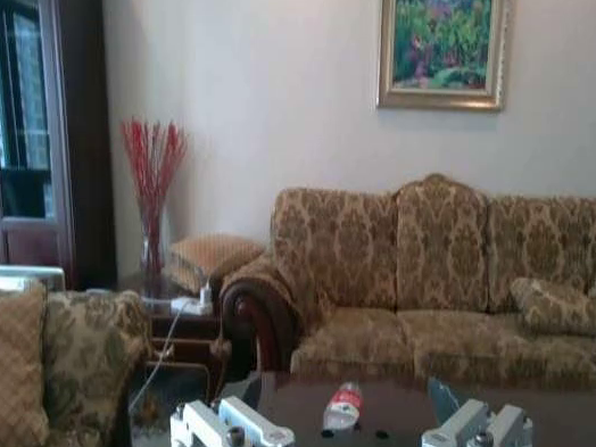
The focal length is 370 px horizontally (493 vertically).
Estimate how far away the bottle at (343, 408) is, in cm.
89.0
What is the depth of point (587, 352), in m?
1.584
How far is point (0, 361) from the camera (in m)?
0.973
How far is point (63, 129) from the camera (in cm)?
204.0
